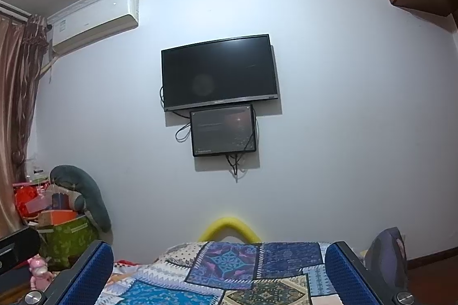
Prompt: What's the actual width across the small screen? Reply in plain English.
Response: Best guess: 0.39 m.

